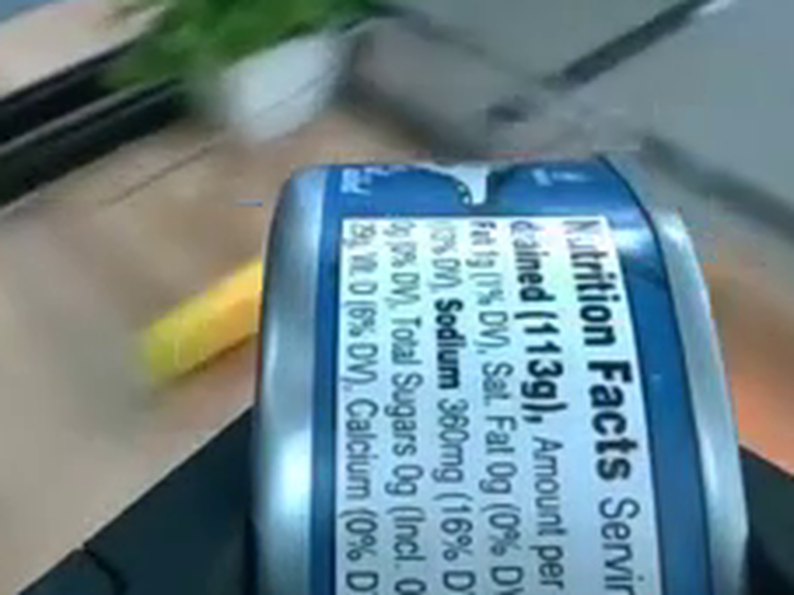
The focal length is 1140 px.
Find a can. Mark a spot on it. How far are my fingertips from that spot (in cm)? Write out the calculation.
Where the fingertips would meet: at (479, 461), depth ~ 10.9 cm
Can: at (501, 505), depth ~ 7.7 cm
Forward = object depth - fingertip depth = 7.7 - 10.9 = -3.2 cm
Right of the fingertips ~ -0.2 cm
Down from the fingertips ~ -0.2 cm
Straight-line distance = sqrt(forward**2 + right**2 + down**2) = sqrt((-3.2)**2 + (-0.2)**2 + (-0.2)**2) = 3.2 cm
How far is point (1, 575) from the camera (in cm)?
47.4
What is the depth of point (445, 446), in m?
0.08
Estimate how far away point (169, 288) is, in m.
0.60
